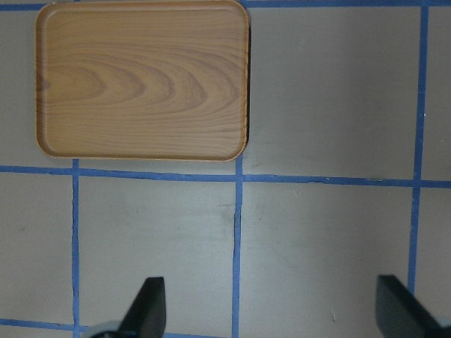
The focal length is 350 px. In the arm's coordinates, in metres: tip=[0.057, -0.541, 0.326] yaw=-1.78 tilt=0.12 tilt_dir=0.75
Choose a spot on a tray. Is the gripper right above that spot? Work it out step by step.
Tray: pixel (142, 79)
Where the gripper would land: (273, 191)
Gap right in the picture ≈ -0.185 m
Gap up in the picture ≈ 0.161 m
Picture right, in the arm's axes = (cos(yaw), sin(yaw)) = (cos(-1.78), sin(-1.78)) = (-0.208, -0.978)
Picture up, in the arm's axes = (-sin(yaw), cos(yaw)) = (0.978, -0.208)
Move = gap right · picture right + gap up · picture up = -0.185 · (-0.208, -0.978) + 0.161 · (0.978, -0.208) = (0.196, 0.147) m
Goal = tip + move = (0.057, -0.541) + (0.196, 0.147) = (0.253, -0.394) m
Distance to move = √(0.196² + 0.147²) = 0.245 m
Lined up (within 0.02 m)? 0.245 ≥ 0.02, so no
